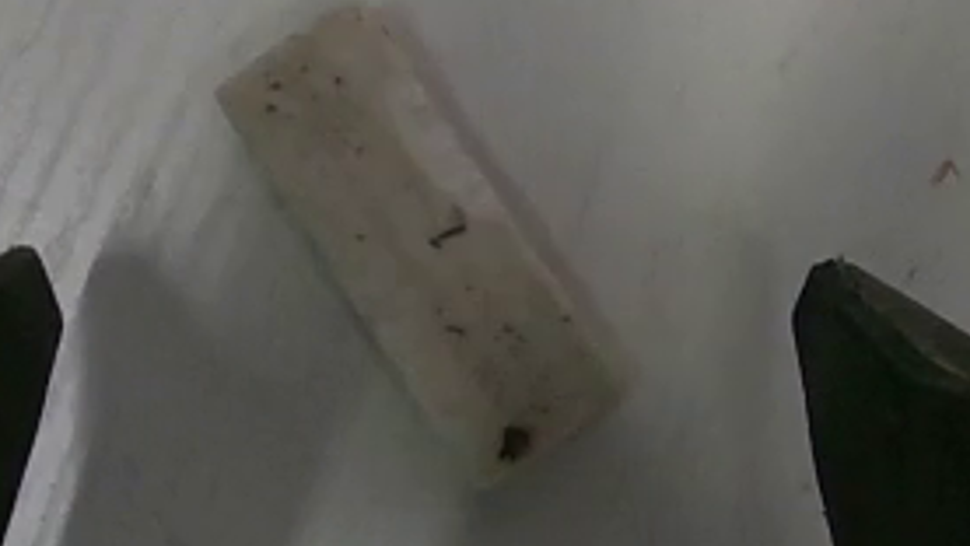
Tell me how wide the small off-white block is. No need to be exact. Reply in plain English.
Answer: Around 2 centimeters across.
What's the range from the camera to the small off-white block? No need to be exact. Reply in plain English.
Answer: 15 centimeters.
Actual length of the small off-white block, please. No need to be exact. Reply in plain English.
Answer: Approximately 5 centimeters.
